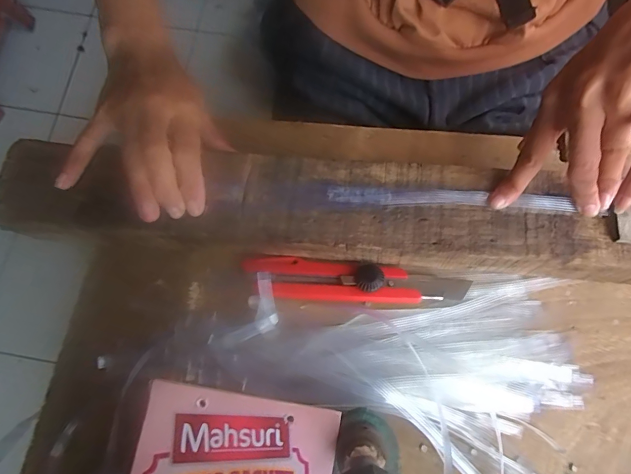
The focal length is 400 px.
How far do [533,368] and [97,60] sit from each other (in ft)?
4.409

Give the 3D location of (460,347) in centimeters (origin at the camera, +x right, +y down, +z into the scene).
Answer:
(10.9, 8.2, 28.6)

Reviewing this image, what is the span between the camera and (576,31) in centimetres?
36.3

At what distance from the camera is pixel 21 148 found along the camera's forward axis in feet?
1.054

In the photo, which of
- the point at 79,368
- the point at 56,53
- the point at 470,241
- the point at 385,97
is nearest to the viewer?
the point at 470,241

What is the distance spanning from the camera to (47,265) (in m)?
1.073

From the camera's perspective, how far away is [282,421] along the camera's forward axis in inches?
10.07

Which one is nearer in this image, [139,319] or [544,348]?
[544,348]

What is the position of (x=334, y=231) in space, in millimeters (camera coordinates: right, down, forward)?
(14, -4, 273)

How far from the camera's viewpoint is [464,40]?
1.126 feet

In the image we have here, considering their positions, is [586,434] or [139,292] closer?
[586,434]

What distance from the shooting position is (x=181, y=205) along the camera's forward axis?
28.2 centimetres

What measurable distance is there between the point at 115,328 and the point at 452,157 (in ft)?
1.011

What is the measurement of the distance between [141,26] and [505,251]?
31.3 cm

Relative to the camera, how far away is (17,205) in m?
0.309

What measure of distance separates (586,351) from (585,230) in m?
0.096

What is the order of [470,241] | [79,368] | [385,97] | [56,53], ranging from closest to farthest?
[470,241] < [79,368] < [385,97] < [56,53]

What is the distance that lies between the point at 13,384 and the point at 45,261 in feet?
1.117

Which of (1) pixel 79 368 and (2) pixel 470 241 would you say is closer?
(2) pixel 470 241

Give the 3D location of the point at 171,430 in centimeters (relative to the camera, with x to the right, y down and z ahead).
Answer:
(-9.1, 12.4, 26.5)

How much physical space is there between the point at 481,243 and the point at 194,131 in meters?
0.212

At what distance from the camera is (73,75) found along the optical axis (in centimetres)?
114.2

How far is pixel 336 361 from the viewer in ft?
0.936
